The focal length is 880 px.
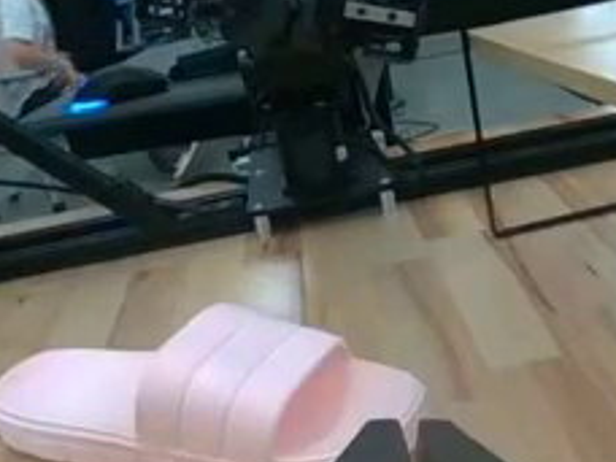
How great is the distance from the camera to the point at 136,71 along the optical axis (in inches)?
45.48

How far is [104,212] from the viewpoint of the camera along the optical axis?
0.815m

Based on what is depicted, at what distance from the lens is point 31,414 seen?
460 millimetres

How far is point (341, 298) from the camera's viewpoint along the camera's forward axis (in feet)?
1.948

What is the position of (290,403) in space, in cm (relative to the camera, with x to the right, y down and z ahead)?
(-0.8, 7.8, 38.6)

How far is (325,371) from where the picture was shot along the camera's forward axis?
1.359 ft

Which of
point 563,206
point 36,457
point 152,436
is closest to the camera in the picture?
point 152,436

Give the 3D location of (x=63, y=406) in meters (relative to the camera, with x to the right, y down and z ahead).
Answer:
(-0.128, 0.093, 0.455)

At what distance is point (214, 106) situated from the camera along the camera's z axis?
3.573 feet

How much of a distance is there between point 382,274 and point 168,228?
0.742ft

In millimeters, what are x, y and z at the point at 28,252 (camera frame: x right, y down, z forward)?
(-248, 21, 781)

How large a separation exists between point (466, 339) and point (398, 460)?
426mm

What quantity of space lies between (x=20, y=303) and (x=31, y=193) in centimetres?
16.6

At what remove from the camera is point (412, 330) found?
20.83 inches

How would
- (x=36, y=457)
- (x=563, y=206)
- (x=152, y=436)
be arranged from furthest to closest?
1. (x=563, y=206)
2. (x=36, y=457)
3. (x=152, y=436)

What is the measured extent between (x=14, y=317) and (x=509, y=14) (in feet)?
2.129

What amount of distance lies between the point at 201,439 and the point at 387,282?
242 millimetres

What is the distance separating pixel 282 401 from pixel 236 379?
2.6cm

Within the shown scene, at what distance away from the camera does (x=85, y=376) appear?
47.5 cm

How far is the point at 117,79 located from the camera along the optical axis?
1152 mm

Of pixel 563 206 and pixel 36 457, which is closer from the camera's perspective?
pixel 36 457

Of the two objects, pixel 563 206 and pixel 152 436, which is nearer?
pixel 152 436
